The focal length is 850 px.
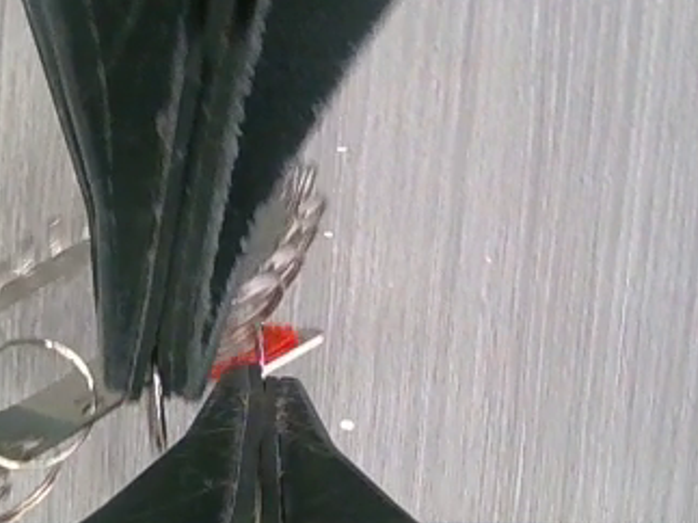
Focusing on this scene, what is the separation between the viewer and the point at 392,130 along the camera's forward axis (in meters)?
0.352

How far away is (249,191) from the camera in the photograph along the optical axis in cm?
10.7

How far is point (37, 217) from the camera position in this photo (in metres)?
0.293

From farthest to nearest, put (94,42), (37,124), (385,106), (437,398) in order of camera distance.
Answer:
(437,398) → (385,106) → (37,124) → (94,42)

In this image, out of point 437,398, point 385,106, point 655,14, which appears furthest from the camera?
point 655,14

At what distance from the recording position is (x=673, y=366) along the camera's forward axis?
0.432 metres

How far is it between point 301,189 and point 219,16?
0.799ft

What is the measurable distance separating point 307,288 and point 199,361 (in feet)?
0.704

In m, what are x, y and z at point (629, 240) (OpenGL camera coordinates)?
(0.132, 0.009, -0.413)

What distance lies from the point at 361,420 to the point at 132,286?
255mm

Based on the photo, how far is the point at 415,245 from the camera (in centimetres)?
36.2

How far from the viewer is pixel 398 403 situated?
365 mm

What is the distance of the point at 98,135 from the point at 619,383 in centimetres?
36.6

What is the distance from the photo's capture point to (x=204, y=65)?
9.4 cm

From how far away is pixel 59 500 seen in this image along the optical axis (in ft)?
0.996

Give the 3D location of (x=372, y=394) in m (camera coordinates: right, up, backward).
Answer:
(0.009, -0.056, -0.359)

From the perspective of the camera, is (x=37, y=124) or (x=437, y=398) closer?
(x=37, y=124)

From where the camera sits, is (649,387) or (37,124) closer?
(37,124)

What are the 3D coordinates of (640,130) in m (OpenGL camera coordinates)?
(0.136, 0.061, -0.410)

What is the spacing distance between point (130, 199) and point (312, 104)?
25 mm

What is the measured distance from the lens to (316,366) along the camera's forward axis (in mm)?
347

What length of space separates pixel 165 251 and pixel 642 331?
35.4 centimetres

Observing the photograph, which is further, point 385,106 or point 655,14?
point 655,14
